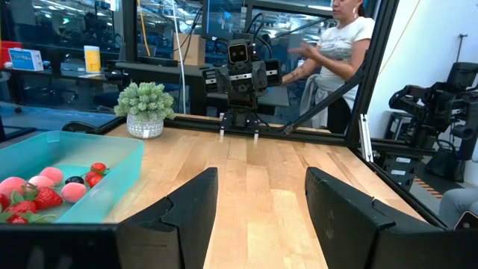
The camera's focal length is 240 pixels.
[request] Along the approach vector, what's the offset from the TCP to the pink berry at (x=50, y=172) in centimetres? Roughly is fine.
[reply] 25
[request] If I wanted my jaws lined up with the pink berry at (x=50, y=172), how far would I slide sideways in centimetres? Roughly is fine.
[reply] left: 33
